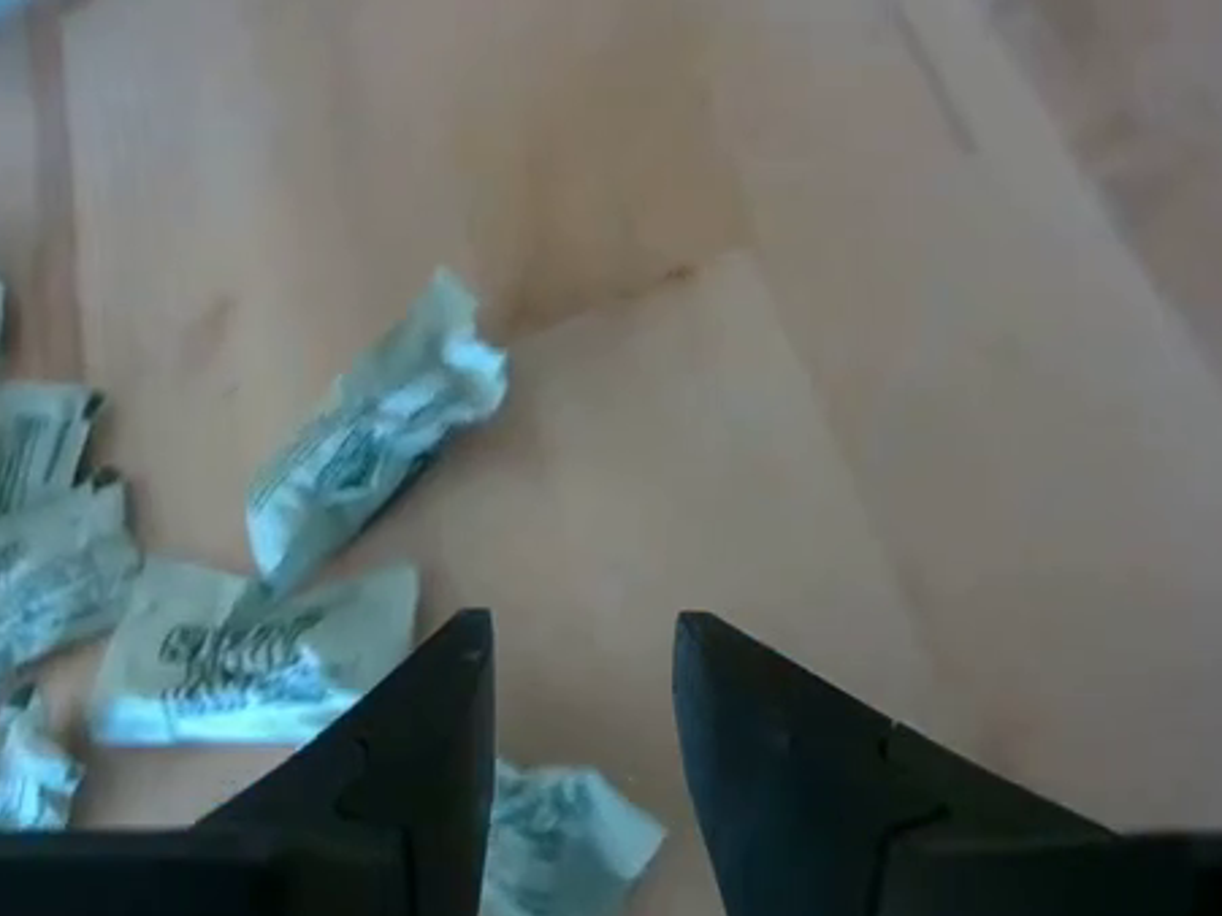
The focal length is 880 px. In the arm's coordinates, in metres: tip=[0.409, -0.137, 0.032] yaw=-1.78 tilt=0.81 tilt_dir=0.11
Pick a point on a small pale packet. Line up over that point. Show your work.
Small pale packet: at (424, 383)
Spot straight below the gripper: (619, 679)
Error right in the image ≈ -0.026 m
Error up in the image ≈ 0.046 m
Image right, in the arm's axes = (cos(yaw), sin(yaw)) = (cos(-1.78), sin(-1.78)) = (-0.208, -0.978)
Image up, in the arm's axes = (-sin(yaw), cos(yaw)) = (0.978, -0.208)
Move = error right × image right + error up × image up = -0.026 × (-0.208, -0.978) + 0.046 × (0.978, -0.208) = (0.050, 0.016) m
Target = tip + move = (0.409, -0.137) + (0.050, 0.016) = (0.459, -0.121) m
Length of the move = √(0.050² + 0.016²) = 0.052 m
Lined up to begin with (within 0.02 m)? 0.052 ≥ 0.02, so no
